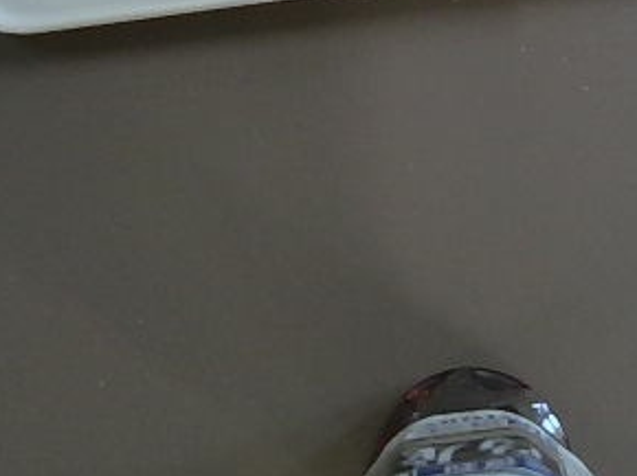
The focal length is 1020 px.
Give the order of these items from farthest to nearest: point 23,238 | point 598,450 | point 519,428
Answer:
point 23,238 > point 598,450 > point 519,428

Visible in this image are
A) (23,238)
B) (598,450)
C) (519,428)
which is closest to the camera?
(519,428)

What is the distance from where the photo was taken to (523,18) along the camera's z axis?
0.348 meters

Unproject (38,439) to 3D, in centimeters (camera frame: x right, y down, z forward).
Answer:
(-9.5, 6.8, 36.7)

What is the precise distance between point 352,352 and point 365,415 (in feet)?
0.071

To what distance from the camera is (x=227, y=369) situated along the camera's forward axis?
359 millimetres

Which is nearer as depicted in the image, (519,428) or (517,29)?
(519,428)

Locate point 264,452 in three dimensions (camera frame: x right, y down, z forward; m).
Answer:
(-0.018, 0.072, 0.356)

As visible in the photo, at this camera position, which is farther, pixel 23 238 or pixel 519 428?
pixel 23 238

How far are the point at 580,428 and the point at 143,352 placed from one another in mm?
151

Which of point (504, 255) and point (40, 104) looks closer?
point (504, 255)

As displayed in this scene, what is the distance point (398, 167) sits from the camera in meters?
0.353

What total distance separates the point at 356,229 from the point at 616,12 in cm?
11.9

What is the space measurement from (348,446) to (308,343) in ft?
0.121

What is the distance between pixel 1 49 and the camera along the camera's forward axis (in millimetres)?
374

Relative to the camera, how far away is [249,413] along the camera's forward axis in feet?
1.172

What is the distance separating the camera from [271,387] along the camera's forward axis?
35.7 cm

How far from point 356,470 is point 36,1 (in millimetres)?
201

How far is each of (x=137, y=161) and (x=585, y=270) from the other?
0.161m

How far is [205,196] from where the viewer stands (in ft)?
1.188

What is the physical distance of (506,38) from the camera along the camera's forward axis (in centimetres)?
34.9

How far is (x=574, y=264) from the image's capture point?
344 millimetres

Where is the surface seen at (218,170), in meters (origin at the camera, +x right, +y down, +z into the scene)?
(-0.035, -0.024, 0.362)
